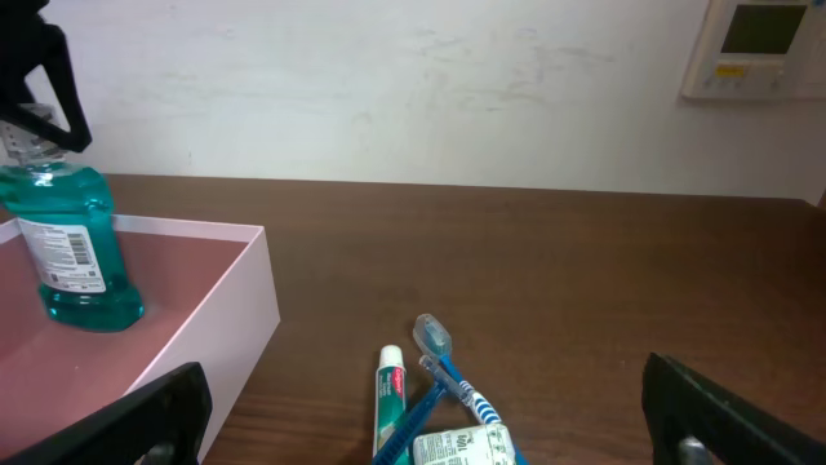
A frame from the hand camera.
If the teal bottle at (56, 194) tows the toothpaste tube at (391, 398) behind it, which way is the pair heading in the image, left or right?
Left.
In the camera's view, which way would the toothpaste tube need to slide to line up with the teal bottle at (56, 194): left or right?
Left.
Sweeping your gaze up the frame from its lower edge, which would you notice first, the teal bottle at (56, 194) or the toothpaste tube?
The toothpaste tube.
